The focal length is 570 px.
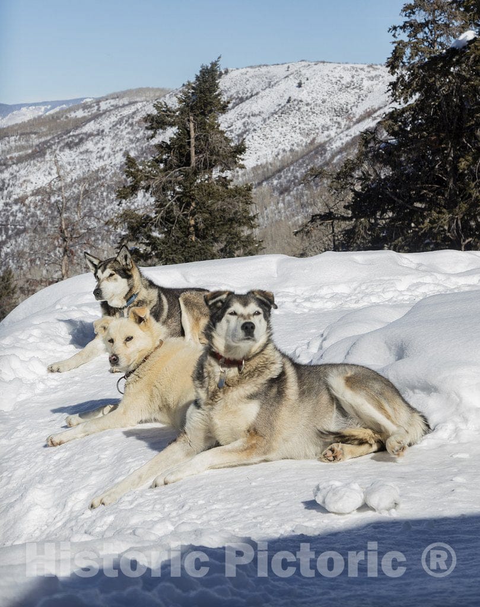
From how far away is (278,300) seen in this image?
1284 centimetres

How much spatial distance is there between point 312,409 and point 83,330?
771 cm

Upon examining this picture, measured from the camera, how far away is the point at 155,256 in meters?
28.5

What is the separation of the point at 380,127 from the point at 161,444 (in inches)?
981

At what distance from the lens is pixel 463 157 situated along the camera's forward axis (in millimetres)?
23406

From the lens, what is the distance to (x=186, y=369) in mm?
5820

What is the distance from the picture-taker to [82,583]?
219 cm

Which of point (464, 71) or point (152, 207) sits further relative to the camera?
point (152, 207)

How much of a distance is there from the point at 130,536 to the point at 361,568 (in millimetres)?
1205

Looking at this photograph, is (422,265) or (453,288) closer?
(453,288)

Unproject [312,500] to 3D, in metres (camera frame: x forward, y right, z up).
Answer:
(3.58, 0.45, -1.23)

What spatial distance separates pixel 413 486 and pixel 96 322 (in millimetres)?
4817

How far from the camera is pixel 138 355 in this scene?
19.8 ft

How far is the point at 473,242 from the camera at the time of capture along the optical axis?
24250mm

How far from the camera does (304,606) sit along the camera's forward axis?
228 centimetres

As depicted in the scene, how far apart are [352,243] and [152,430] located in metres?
23.4

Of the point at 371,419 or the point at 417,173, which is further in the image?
the point at 417,173

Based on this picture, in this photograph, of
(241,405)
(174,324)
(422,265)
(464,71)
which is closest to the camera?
(241,405)

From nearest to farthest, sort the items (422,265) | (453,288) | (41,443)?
(41,443) → (453,288) → (422,265)

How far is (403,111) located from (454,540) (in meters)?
25.3

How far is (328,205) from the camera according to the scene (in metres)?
29.5

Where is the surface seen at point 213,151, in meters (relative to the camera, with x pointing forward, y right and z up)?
(30.28, -1.41, 8.04)

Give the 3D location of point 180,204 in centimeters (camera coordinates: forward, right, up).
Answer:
(2970, -311, 515)
